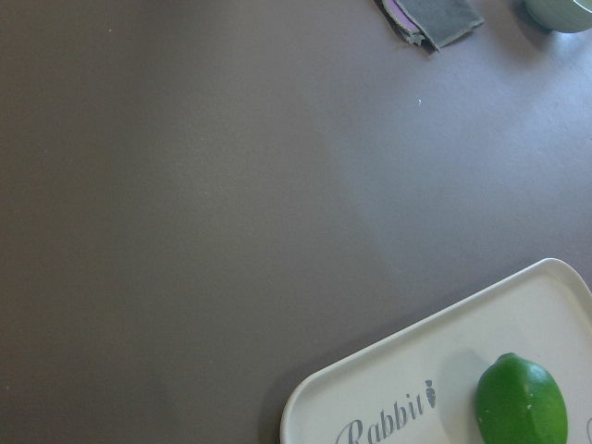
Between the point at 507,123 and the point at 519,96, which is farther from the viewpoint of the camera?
the point at 519,96

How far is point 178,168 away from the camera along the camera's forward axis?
285mm

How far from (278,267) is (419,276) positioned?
4.43 inches

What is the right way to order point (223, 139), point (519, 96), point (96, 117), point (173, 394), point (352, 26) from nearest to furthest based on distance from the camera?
point (173, 394), point (96, 117), point (223, 139), point (352, 26), point (519, 96)

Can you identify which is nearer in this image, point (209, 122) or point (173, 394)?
point (173, 394)

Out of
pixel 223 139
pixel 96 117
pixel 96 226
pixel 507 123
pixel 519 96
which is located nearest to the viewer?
pixel 96 226

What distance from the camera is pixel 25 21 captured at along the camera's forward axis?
287 mm

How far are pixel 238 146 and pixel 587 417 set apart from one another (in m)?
0.336

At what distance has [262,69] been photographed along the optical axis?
0.351 metres

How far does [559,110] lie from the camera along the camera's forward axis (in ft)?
1.664

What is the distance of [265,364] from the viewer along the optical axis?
0.253m

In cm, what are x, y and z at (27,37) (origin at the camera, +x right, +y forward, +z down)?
(-17.8, 28.3, -12.4)

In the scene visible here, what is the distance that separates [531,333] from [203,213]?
0.892 feet

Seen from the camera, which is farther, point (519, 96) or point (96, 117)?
point (519, 96)

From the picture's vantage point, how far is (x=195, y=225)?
0.273 m

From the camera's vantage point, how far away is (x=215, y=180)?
0.292 metres

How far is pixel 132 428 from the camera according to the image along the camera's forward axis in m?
0.215

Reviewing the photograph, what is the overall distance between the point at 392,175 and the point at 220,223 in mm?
156

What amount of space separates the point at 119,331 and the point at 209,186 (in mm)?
107

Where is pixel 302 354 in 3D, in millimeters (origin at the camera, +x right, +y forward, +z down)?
(4, 264, 80)

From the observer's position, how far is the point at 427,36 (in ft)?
1.485

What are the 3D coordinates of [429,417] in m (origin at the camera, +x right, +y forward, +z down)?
(0.086, 0.277, 0.125)

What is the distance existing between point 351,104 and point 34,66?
23.8cm
